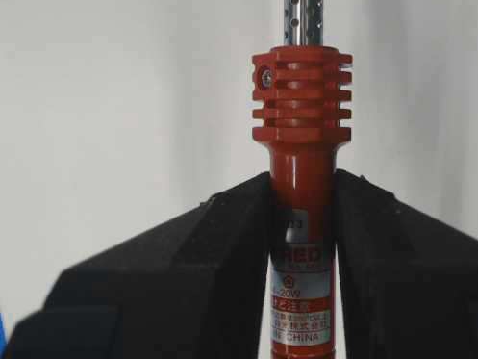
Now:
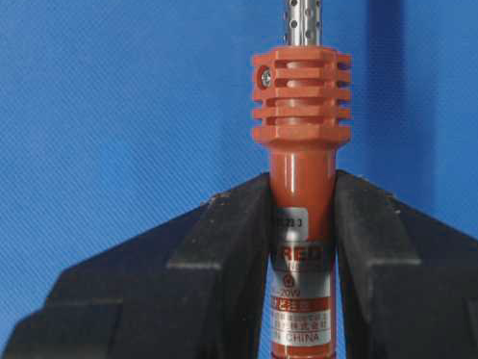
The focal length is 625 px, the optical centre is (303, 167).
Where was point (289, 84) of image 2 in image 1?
moved
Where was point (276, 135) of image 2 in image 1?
moved
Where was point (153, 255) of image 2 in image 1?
on the gripper
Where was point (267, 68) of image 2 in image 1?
moved
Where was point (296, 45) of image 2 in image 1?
moved
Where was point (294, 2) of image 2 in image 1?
moved
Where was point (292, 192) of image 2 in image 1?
moved
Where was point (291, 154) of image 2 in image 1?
moved
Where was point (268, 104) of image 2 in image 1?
moved
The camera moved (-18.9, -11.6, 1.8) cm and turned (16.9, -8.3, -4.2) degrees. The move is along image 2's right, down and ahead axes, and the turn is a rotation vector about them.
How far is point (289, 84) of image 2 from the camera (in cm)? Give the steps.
Match in image 1: it moved, so can't triangulate
Depth ≈ 14.8 cm
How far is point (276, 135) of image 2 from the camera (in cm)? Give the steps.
Match in image 1: it moved, so can't triangulate
Depth ≈ 14.6 cm
